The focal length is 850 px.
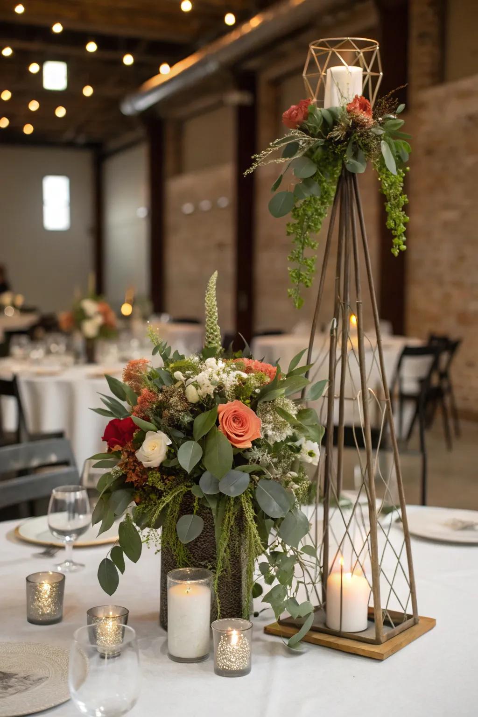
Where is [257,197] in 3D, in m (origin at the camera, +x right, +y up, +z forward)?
(0.28, 2.37, 12.43)

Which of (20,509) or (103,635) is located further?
(20,509)

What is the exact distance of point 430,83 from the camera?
8.99 m

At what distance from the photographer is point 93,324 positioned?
563 centimetres

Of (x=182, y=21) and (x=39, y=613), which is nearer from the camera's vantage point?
(x=39, y=613)

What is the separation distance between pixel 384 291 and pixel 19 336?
424cm

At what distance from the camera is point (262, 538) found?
4.28ft

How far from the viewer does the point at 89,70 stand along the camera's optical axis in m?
13.6

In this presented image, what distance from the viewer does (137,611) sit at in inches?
57.5

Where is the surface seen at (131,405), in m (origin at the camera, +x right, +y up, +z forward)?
(-0.18, -0.08, 1.39)

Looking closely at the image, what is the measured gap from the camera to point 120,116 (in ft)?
54.1

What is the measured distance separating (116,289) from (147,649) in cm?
1771

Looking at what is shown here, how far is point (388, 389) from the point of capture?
1.36 meters

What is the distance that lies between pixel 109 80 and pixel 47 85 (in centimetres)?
732

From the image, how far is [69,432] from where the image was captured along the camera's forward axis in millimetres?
4988

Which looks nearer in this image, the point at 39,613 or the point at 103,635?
the point at 103,635

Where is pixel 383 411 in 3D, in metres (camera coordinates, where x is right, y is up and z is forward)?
(0.24, -0.09, 1.38)

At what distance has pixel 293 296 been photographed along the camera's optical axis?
1535mm

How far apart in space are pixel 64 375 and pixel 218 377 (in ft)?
13.0

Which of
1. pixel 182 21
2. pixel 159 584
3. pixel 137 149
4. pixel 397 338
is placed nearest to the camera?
pixel 159 584

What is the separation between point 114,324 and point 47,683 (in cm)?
465

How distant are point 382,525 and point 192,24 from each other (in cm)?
1028

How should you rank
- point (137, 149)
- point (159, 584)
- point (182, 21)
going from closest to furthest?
point (159, 584)
point (182, 21)
point (137, 149)
